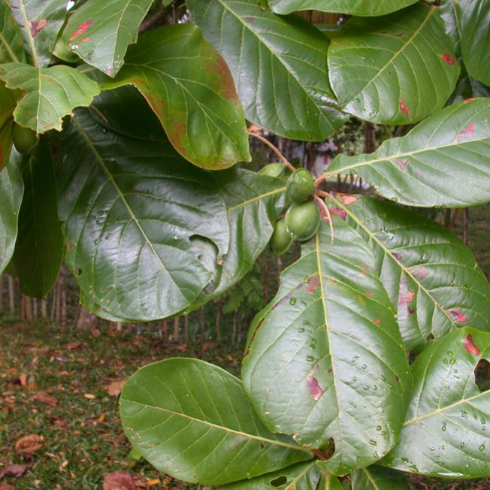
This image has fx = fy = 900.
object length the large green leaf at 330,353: 9.5 inches
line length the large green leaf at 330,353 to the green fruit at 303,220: 5.8 inches
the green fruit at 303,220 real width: 1.4 inches
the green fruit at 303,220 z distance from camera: 36.6 inches
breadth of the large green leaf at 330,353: 6.1 inches
